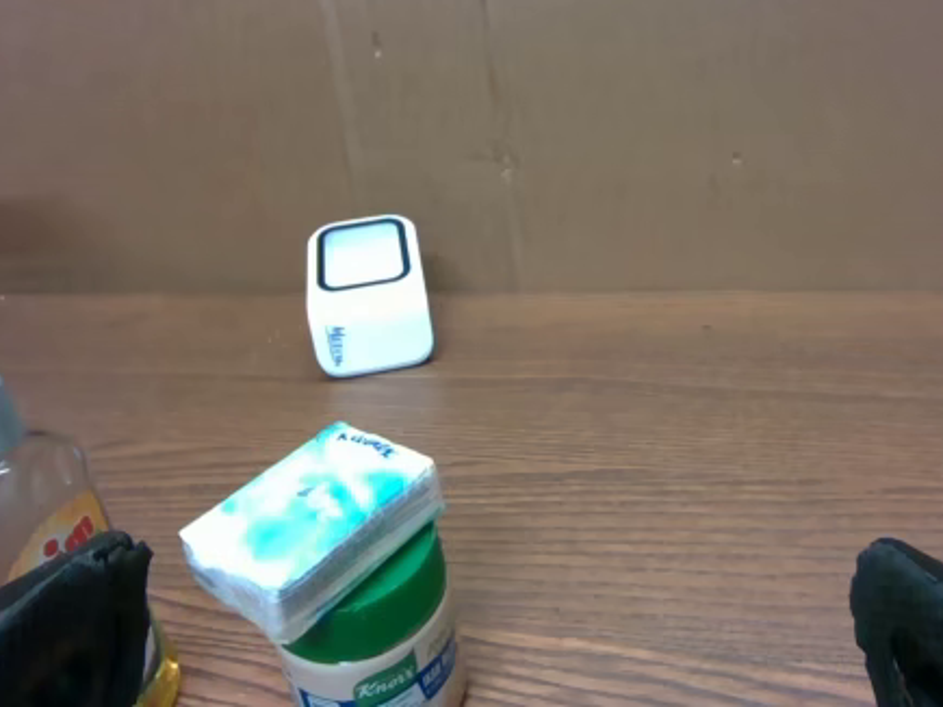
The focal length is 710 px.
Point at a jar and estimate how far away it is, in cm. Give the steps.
Location: (373, 656)
Endpoints: (290, 642), (453, 614)
Span in pixels = √((453 - 290)² + (642 - 614)²) = 165 px
Physical span ≈ 5.8 cm
Depth = focal length × physical span / span in pixels = 710 × 5.8 / 165 = 25.0 cm
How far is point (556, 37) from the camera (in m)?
0.556
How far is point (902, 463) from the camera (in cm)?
38.4
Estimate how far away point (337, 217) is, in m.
0.677
